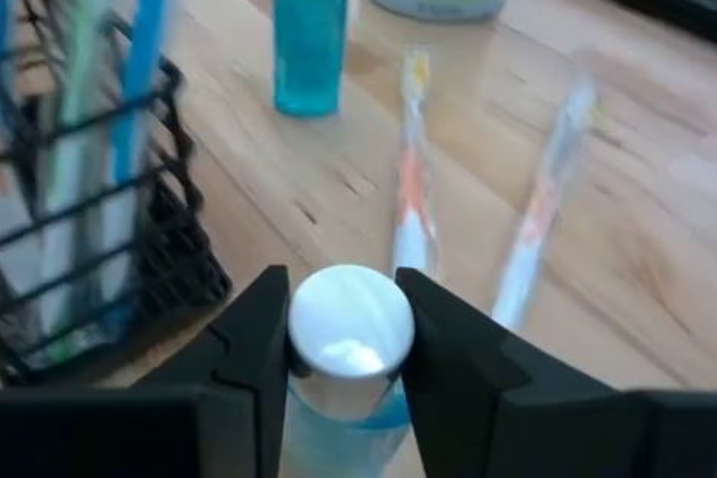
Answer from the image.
Tell me how wide the silver-white cap @ (350, 316) is. Give it in m. Use a full sentence.
=> The span of the silver-white cap @ (350, 316) from edge to edge is 0.021 meters.
If I'm looking through this camera, how far away is the silver-white cap @ (350, 316) (m)? Use a full sentence.
=> Seen from the camera, the silver-white cap @ (350, 316) lies at a depth of 0.087 meters.
